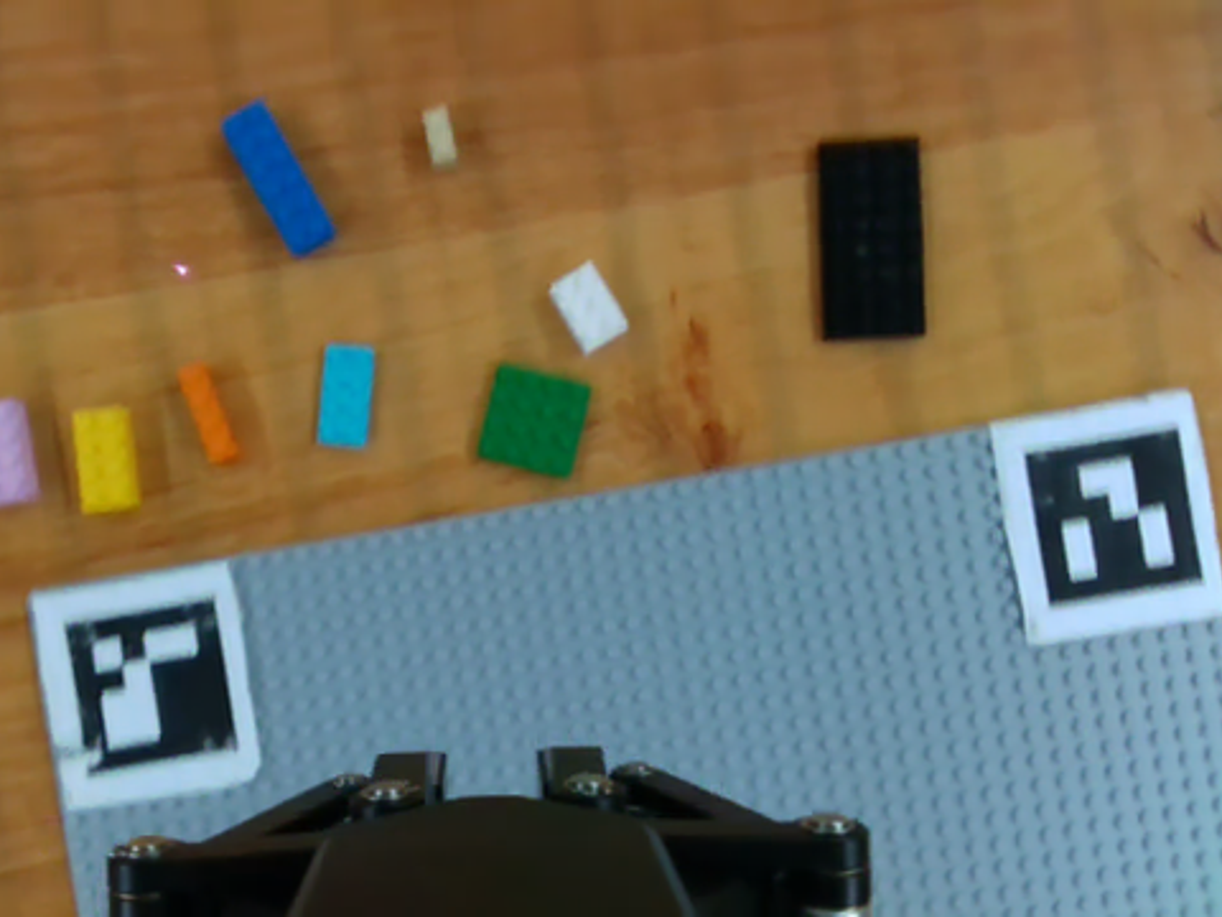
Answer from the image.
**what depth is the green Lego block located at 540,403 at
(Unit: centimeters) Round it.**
37

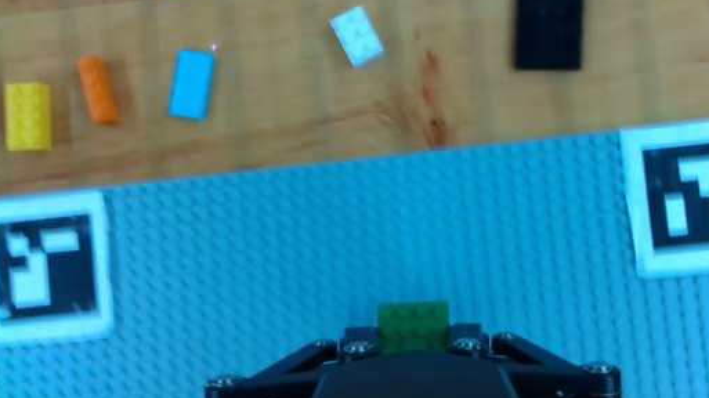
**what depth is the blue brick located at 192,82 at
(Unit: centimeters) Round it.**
30

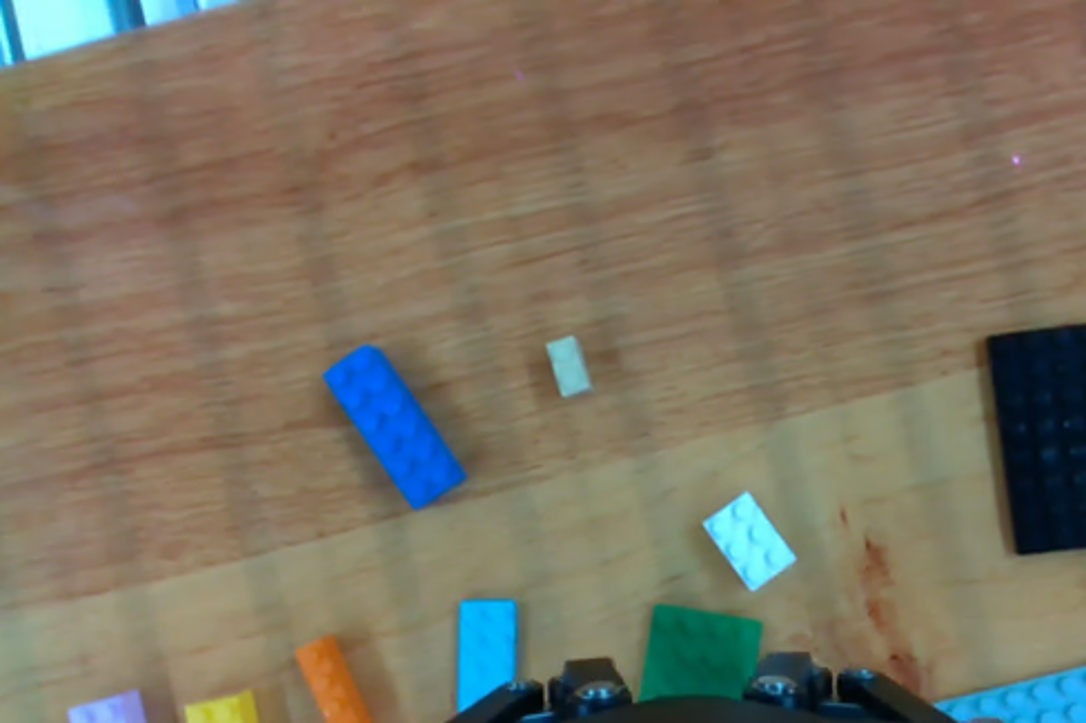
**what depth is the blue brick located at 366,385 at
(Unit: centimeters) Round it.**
29

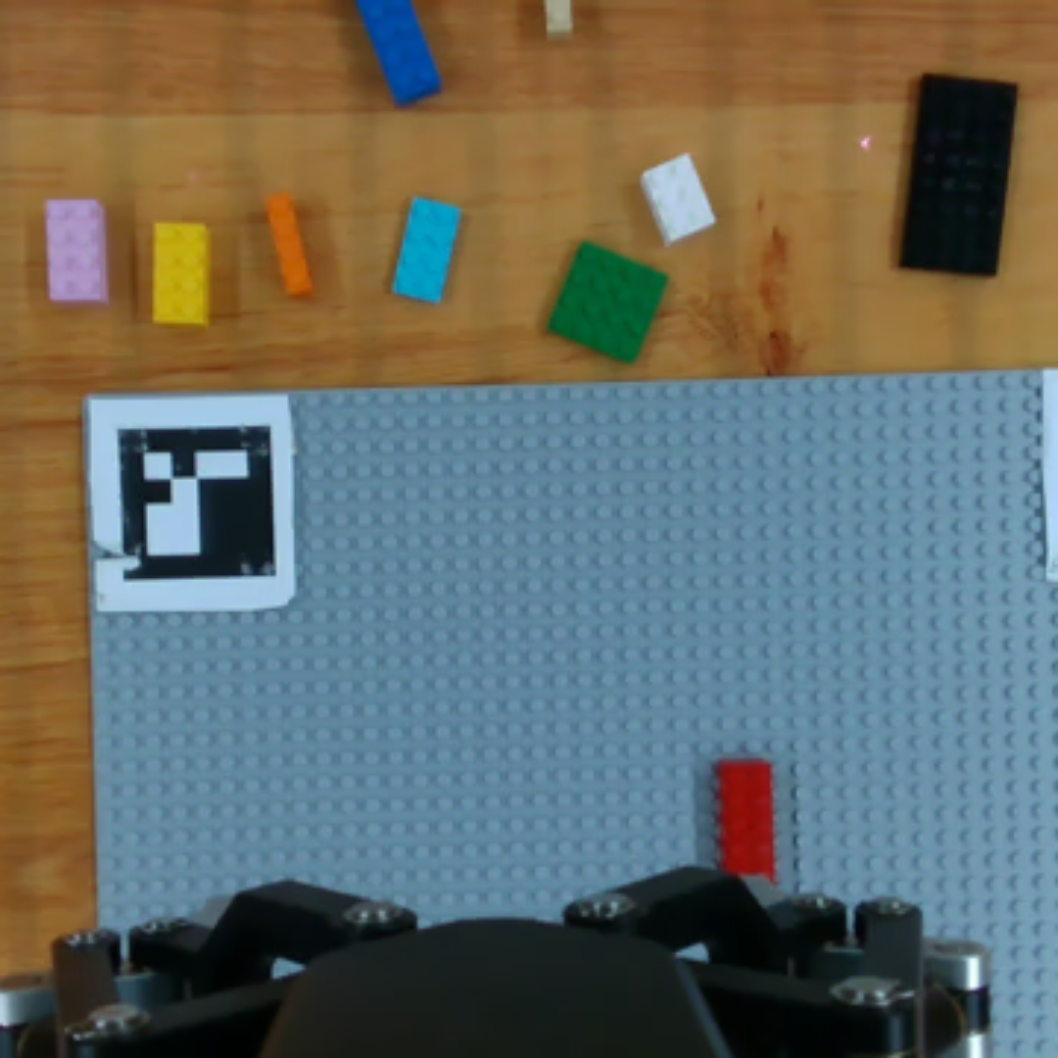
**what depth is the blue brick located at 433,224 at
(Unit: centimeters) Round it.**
43

